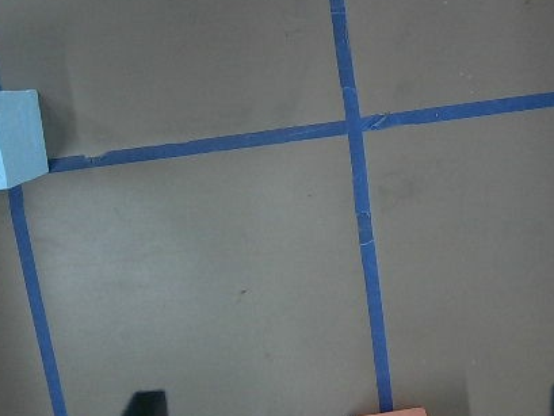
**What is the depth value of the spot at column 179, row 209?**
456mm

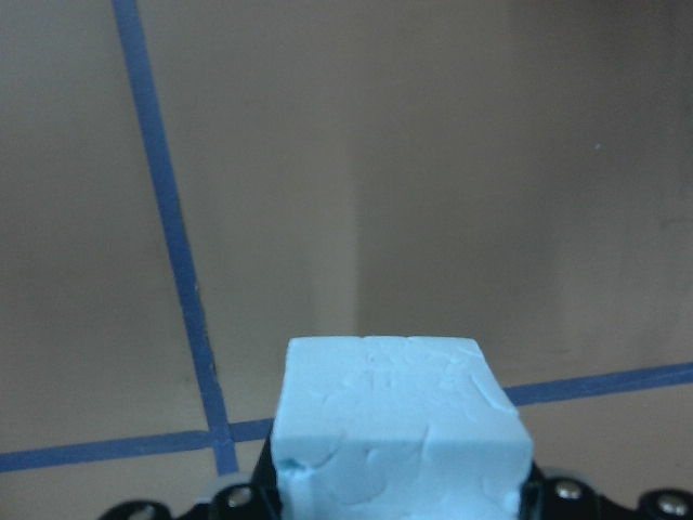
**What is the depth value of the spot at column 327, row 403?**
128mm

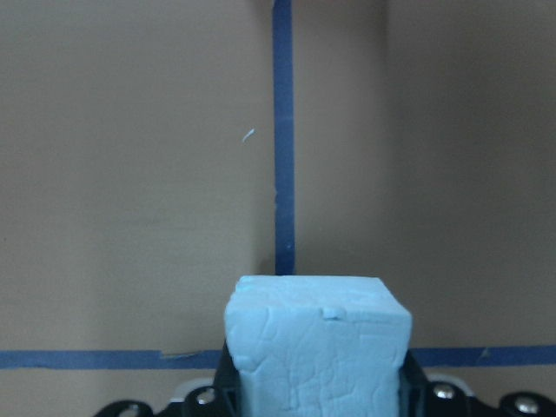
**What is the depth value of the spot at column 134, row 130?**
208mm

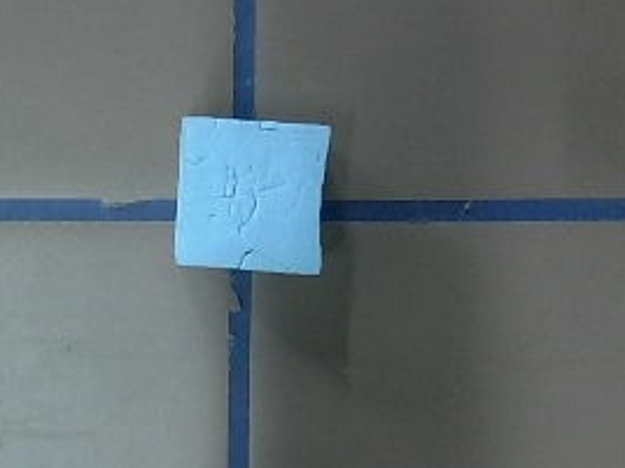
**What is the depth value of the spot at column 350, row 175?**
498mm

